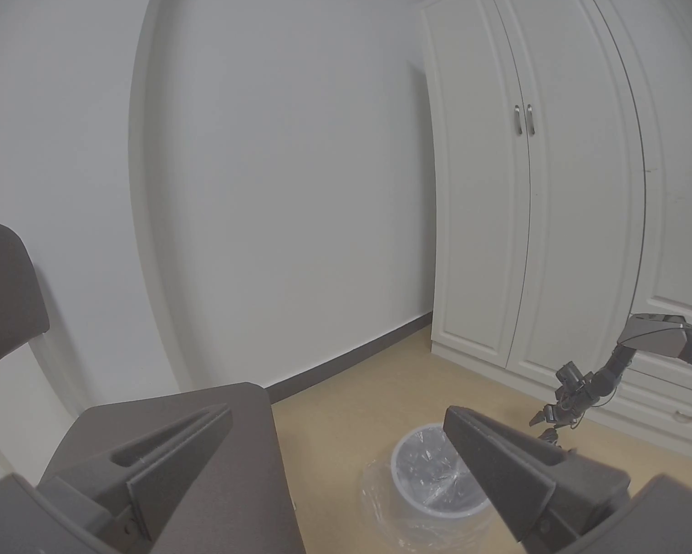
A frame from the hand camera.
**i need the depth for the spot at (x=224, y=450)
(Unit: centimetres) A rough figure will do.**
The distance between the lens and the spot at (x=224, y=450) is 22 centimetres.

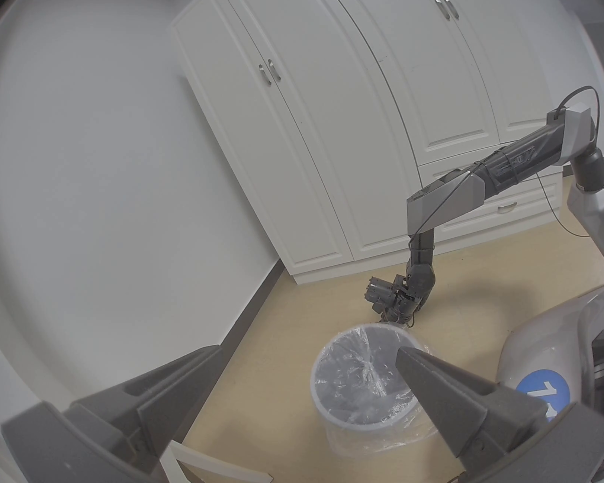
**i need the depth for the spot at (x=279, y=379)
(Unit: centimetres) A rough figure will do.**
The distance between the lens and the spot at (x=279, y=379) is 62 centimetres.

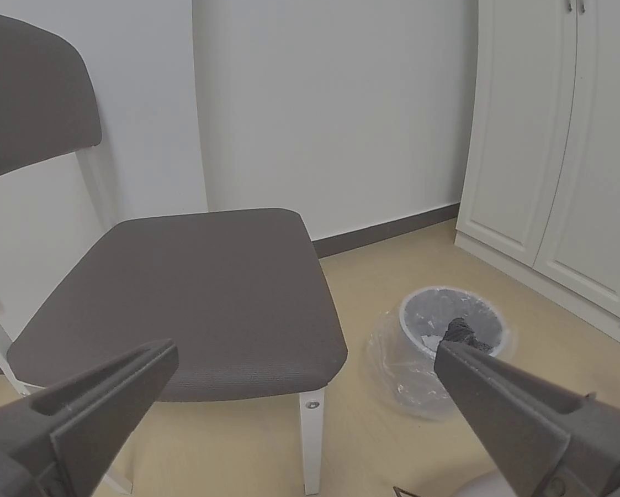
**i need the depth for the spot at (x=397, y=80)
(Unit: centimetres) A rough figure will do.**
The distance between the lens and the spot at (x=397, y=80) is 99 centimetres.

